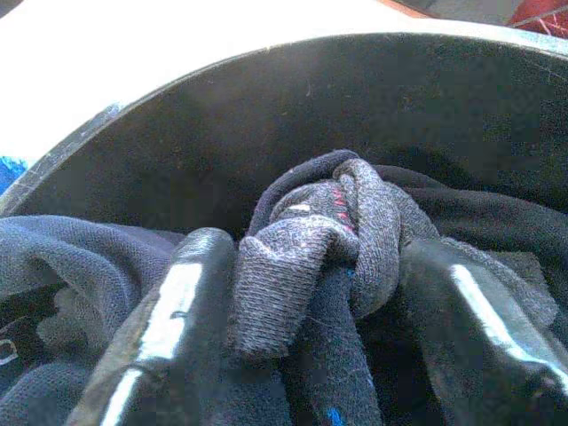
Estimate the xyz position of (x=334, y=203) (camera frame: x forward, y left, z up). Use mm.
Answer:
(108, -14, 2)

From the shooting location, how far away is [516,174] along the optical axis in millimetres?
159

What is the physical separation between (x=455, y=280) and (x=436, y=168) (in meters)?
0.118

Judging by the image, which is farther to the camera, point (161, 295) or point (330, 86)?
point (330, 86)

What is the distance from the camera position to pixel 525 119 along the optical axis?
0.477ft

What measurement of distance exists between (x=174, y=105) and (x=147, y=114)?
12 millimetres

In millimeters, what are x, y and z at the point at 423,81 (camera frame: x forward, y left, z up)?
(154, -59, 56)

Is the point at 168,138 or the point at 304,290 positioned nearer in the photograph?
the point at 304,290

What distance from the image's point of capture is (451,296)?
0.068 metres

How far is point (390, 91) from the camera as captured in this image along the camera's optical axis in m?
0.162

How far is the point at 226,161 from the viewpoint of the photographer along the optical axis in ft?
0.599

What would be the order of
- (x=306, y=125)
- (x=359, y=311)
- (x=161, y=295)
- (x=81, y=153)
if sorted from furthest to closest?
1. (x=306, y=125)
2. (x=81, y=153)
3. (x=359, y=311)
4. (x=161, y=295)

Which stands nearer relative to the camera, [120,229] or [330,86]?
[120,229]

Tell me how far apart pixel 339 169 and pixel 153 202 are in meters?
0.097

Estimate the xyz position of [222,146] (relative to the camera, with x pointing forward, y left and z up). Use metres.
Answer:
(0.177, 0.032, 0.032)

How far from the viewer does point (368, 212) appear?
0.101 m

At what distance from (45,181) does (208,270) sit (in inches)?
4.01

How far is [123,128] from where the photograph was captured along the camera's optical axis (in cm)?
14.6

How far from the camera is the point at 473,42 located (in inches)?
5.31

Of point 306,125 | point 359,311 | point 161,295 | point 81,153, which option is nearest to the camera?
point 161,295

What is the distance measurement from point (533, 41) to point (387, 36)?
0.052m

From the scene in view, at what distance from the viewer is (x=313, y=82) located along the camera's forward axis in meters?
0.161

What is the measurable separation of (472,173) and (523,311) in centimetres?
12.2
